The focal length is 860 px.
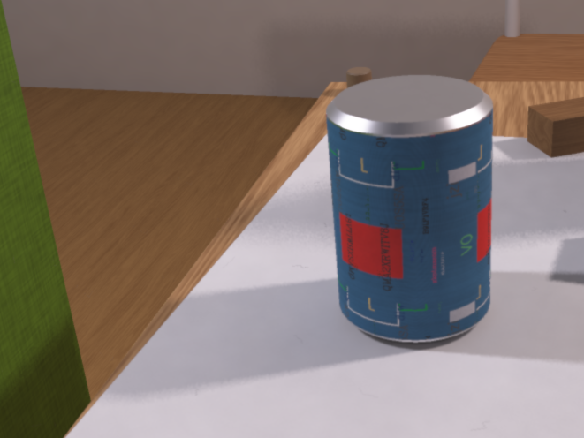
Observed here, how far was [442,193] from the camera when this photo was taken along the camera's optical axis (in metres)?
0.368

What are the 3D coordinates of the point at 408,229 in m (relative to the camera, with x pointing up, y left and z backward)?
(-0.004, -0.050, -0.375)

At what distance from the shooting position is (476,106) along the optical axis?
368 mm

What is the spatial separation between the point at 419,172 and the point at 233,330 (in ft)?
0.423

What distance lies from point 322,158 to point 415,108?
0.824ft

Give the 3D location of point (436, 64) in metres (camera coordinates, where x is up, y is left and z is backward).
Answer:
(0.481, -0.452, -2.693)

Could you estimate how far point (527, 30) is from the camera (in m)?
2.548

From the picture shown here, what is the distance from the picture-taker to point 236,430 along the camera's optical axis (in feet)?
1.181

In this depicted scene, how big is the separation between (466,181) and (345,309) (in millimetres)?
92

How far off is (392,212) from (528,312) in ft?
0.325

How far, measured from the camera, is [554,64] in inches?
58.37

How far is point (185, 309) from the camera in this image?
450mm

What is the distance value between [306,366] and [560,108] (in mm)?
305

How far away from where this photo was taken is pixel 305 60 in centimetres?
284.9

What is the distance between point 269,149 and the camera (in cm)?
250.1

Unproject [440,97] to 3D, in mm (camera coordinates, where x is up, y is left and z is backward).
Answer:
(54, -66, -382)

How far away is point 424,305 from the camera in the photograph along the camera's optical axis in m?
0.391
